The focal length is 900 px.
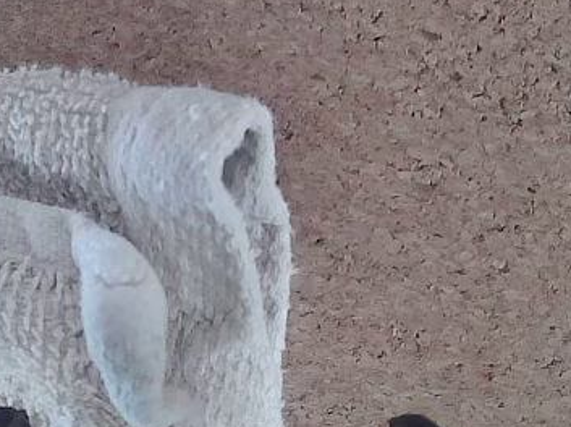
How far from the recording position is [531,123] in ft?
0.369

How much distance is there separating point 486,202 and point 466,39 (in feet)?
0.072

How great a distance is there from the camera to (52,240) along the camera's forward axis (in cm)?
11.0

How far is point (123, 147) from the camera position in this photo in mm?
109

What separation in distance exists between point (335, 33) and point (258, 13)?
11mm

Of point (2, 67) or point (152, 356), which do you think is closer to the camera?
point (152, 356)

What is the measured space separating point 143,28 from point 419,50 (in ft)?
0.131

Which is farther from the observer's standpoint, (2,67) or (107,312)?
(2,67)

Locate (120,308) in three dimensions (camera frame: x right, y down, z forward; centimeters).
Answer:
(-2.0, 1.1, 10.5)

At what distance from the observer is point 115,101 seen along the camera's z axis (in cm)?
11.0

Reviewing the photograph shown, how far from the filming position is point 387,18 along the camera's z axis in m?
0.115

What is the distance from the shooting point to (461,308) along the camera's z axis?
0.396ft

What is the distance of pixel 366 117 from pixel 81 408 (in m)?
0.054

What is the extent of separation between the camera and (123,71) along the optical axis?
0.419ft

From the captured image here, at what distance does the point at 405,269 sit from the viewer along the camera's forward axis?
122 millimetres

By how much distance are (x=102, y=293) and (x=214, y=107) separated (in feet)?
0.087

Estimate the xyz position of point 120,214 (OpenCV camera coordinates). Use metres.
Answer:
(-0.020, 0.000, 0.109)

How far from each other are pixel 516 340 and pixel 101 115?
0.209 feet

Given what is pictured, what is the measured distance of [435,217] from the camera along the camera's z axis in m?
0.119

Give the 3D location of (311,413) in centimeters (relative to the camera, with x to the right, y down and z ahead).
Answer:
(0.4, 3.0, 13.0)

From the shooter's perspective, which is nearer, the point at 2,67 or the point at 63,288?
the point at 63,288
